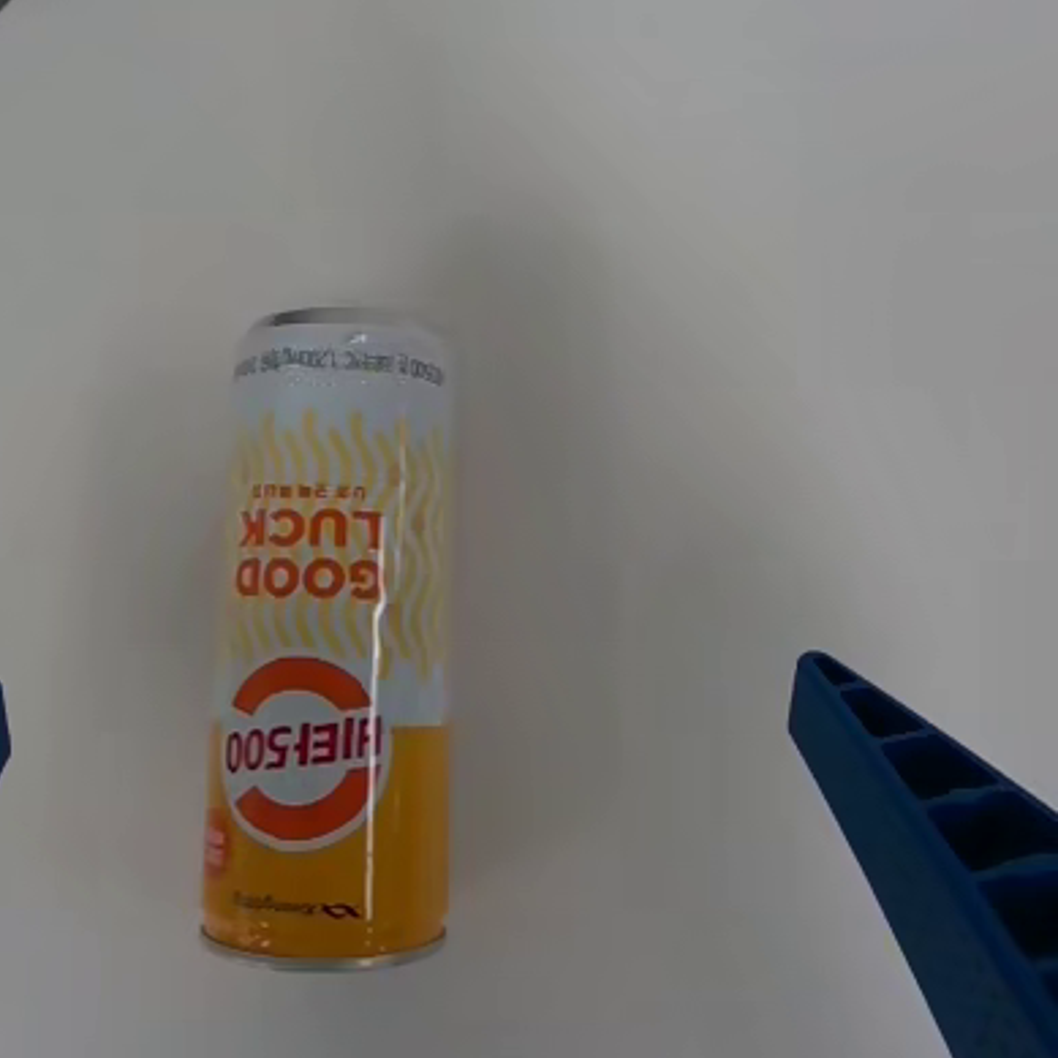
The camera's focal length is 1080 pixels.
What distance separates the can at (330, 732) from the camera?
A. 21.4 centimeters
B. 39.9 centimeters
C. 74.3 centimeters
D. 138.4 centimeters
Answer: A
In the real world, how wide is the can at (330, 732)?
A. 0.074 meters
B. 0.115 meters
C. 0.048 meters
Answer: C
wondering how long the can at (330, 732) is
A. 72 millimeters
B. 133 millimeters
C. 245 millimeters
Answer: B
